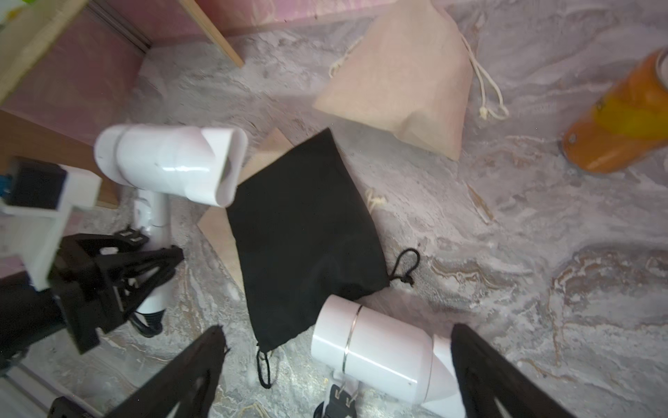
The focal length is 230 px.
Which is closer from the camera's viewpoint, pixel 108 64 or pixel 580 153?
pixel 580 153

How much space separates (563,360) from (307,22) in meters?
0.62

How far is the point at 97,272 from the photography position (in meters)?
0.20

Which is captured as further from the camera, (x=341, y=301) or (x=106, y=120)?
(x=106, y=120)

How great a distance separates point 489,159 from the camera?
301 millimetres

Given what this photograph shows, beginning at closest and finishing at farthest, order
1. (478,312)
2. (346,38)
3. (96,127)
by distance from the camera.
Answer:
(478,312) < (346,38) < (96,127)

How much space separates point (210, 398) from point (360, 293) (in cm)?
22.5

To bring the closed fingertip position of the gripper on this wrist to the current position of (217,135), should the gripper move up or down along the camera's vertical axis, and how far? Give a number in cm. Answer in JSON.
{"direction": "up", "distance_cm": 11.1}

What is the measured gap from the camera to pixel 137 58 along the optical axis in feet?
2.05

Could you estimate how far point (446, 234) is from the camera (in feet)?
0.97

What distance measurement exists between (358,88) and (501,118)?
0.19 meters

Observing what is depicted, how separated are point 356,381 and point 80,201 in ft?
0.99

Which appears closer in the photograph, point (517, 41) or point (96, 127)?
point (517, 41)

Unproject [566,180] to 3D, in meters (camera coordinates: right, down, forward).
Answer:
(0.268, -0.026, 0.270)

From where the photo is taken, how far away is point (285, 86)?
438mm

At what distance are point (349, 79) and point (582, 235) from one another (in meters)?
0.32

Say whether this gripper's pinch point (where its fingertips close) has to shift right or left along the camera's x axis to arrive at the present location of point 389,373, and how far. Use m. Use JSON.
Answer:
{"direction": "right", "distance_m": 0.051}

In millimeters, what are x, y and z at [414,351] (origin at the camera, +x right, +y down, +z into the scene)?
(77, 130, 224)

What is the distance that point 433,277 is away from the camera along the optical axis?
0.943 feet

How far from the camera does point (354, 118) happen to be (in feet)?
1.02

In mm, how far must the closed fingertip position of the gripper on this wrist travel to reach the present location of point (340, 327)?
163

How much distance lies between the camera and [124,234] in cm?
27.0

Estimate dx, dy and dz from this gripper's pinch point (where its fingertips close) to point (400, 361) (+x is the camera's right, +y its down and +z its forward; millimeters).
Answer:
(62, 87, 125)

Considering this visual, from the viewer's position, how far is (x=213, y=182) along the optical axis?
0.685 ft

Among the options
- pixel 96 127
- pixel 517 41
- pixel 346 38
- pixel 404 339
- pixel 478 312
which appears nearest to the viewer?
pixel 404 339

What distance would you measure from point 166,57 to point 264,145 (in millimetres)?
425

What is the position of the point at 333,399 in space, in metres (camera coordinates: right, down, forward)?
(-0.001, 0.179, 0.232)
